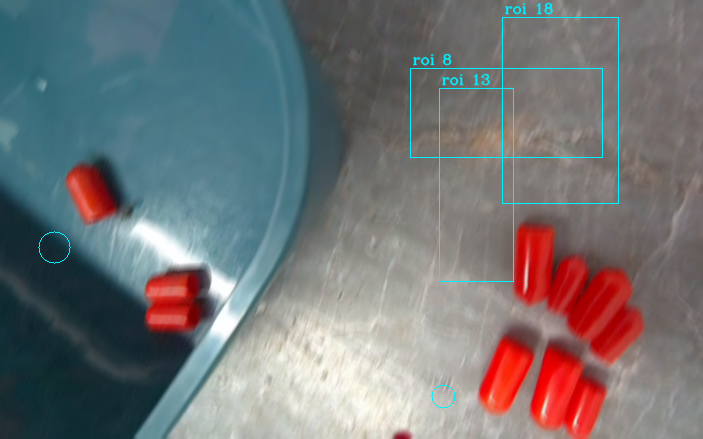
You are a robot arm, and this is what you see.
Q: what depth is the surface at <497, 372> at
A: 145 millimeters
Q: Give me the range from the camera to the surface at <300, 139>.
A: 91 millimeters
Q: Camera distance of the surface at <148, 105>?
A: 170 millimeters
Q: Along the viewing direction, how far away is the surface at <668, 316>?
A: 137 millimeters
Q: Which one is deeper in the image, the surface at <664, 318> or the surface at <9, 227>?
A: the surface at <9, 227>
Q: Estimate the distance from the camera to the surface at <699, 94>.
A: 127 millimeters
